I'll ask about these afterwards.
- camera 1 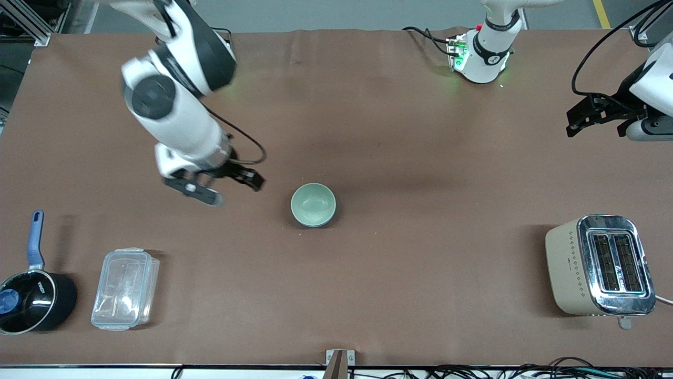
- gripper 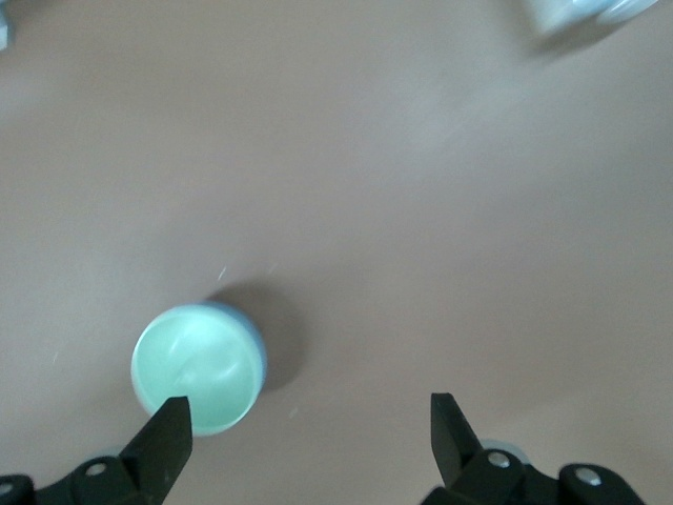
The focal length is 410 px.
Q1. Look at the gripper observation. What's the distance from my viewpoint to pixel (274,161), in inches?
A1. 17 in

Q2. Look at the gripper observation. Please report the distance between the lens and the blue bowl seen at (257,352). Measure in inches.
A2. 16 in

